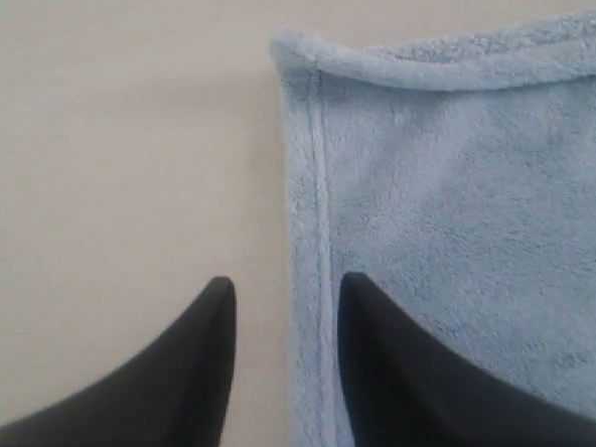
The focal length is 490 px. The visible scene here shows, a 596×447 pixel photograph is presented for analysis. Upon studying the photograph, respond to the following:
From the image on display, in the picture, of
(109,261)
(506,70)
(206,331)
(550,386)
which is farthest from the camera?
(109,261)

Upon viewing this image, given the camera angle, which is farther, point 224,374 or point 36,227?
point 36,227

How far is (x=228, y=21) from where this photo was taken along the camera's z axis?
309mm

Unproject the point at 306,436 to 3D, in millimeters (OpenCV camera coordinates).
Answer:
(4, 102, 244)

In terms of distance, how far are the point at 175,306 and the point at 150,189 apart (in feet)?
0.24

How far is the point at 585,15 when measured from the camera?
24.3 centimetres

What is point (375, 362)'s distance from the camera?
3.42 inches

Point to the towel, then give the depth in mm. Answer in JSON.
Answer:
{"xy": [450, 234], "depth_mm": 243}

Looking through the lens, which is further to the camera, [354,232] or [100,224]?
[100,224]

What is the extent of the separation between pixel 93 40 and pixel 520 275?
1.005 ft

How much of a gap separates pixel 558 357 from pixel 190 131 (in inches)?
8.88

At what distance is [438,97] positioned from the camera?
25.5 cm

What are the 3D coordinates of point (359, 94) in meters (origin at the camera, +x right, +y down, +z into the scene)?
(0.034, -0.071, 0.269)

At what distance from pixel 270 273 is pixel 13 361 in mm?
169

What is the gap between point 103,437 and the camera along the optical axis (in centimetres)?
5.3

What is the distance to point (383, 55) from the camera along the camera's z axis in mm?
268

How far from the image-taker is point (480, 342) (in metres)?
0.23

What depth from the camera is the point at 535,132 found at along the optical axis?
9.52 inches
